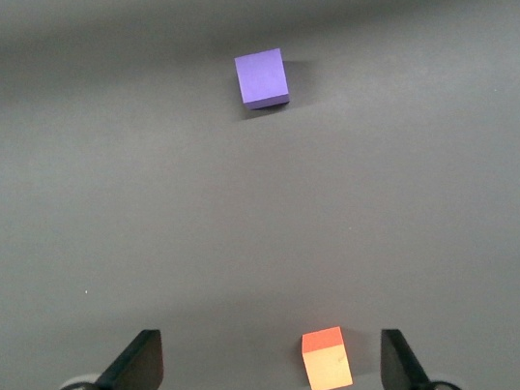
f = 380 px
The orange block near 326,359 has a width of 65 mm.
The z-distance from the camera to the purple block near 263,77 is 500 mm.
